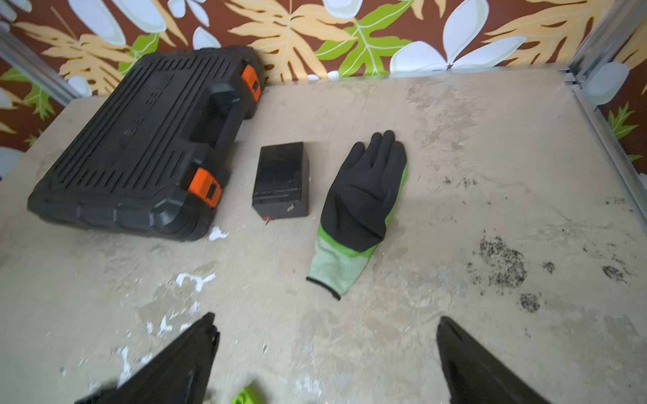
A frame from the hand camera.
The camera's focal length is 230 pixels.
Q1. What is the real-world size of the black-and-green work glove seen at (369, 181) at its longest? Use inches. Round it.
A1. It measures roughly 9 in.

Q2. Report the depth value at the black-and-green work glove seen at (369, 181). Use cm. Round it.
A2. 33 cm or so.

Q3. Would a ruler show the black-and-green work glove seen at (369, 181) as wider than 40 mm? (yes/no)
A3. Yes.

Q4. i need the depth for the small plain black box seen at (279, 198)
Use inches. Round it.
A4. Somewhere near 12 in.

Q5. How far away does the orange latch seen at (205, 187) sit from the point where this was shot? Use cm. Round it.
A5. Estimated at 33 cm.

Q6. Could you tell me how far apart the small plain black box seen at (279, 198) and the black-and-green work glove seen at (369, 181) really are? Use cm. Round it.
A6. Around 13 cm.

